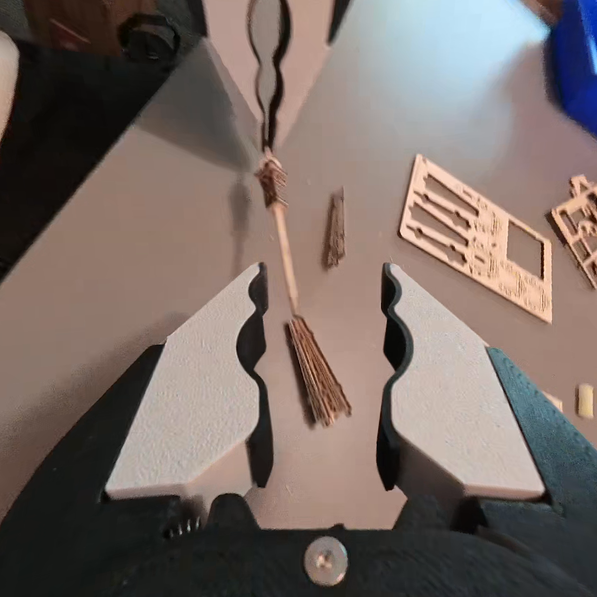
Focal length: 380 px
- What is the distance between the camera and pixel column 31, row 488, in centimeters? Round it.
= 7
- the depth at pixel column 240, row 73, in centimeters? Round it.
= 19
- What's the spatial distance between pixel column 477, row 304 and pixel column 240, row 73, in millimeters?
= 231
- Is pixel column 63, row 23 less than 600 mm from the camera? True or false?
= False.
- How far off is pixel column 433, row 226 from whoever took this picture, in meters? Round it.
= 0.30
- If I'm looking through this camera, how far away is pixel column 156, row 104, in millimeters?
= 240
